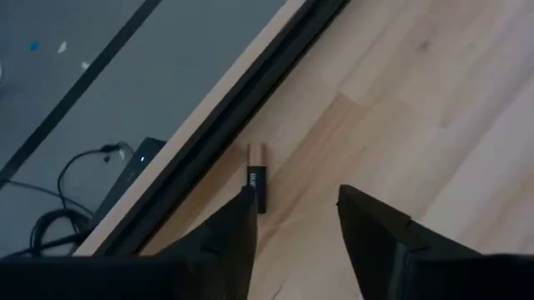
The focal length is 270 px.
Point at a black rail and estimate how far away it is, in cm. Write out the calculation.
Pixel: (209, 158)
Edges: (208, 116), (235, 138)
Size in pixels = sqrt((235 - 208)**2 + (138 - 116)**2) = 35 px
Real size ~ 2.4 cm
Distance from the camera = focal length * real size / size in pixels = 270 * 2.4 / 35 = 18.5 cm
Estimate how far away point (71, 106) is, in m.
1.237
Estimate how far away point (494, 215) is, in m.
0.165
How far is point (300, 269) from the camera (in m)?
0.178
